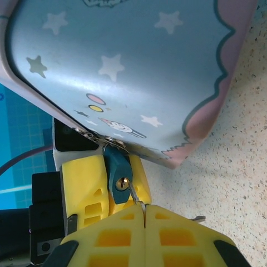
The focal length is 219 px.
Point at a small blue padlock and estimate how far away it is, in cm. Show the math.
Pixel: (117, 167)
Edge pixels: (116, 147), (123, 203)
Size in the image = √((123 - 116)² + (203 - 147)²) = 56 px
Actual size ≈ 3.2 cm
Depth = focal length × actual size / size in the image = 219 × 3.2 / 56 = 12.5 cm
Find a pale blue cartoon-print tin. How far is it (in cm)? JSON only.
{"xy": [130, 66], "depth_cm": 6.1}
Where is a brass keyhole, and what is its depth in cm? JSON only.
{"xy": [122, 183], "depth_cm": 12.0}
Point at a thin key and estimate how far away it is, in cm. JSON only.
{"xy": [135, 196], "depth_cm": 12.9}
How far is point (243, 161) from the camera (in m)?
0.199
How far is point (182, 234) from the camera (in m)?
0.072
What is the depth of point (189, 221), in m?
0.075
